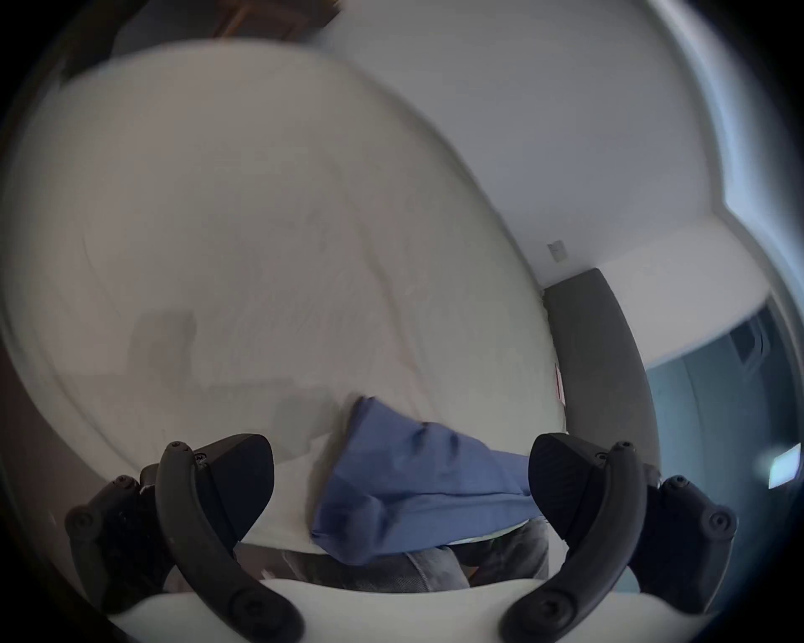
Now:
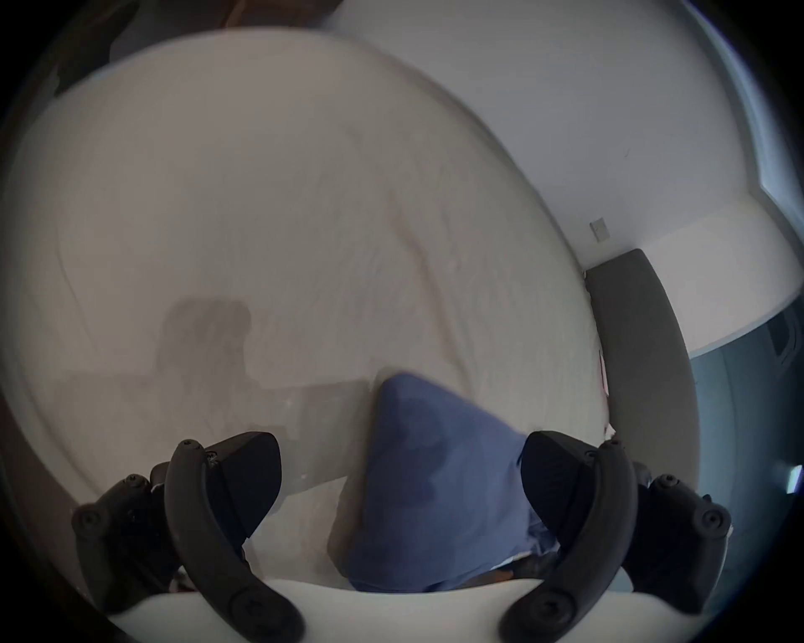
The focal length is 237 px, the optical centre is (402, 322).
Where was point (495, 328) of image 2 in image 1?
[441, 334]
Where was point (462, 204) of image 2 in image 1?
[421, 229]
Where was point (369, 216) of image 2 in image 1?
[341, 239]
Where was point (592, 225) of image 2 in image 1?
[550, 246]
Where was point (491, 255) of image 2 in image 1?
[443, 273]
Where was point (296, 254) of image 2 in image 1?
[286, 266]
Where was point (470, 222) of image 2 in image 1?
[426, 244]
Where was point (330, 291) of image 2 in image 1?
[310, 295]
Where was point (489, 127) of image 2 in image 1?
[460, 153]
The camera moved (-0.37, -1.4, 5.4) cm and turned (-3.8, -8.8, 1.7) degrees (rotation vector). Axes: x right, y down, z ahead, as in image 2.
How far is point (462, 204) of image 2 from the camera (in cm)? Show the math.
Match in image 1: (421, 229)
Lens distortion: too large to triangulate
Depth ≈ 31.4 cm
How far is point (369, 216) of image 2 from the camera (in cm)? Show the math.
Match in image 1: (341, 239)
Lens distortion: too large to triangulate
Depth ≈ 18.6 cm
